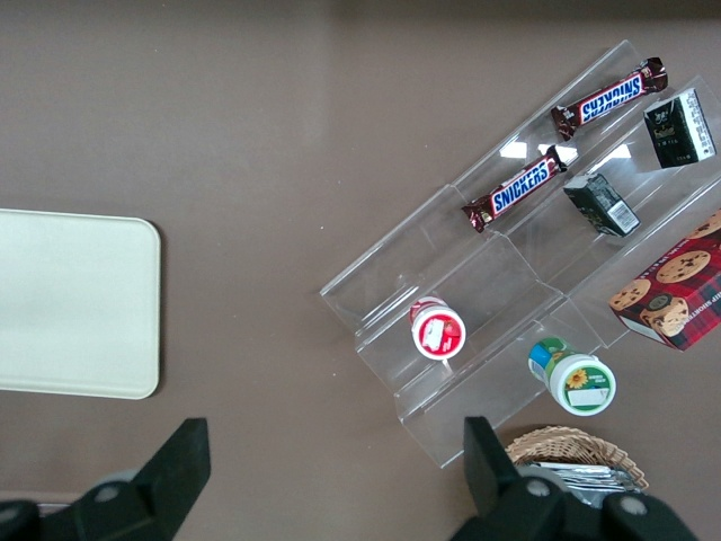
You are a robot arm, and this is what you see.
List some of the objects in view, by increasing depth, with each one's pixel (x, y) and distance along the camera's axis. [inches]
- white green-label cup: [582, 384], 14.7 in
- chocolate bar: [593, 195], 18.9 in
- chocolate bar: [484, 210], 20.6 in
- wicker basket: [551, 443], 23.5 in
- clear plastic tray: [540, 271], 23.6 in

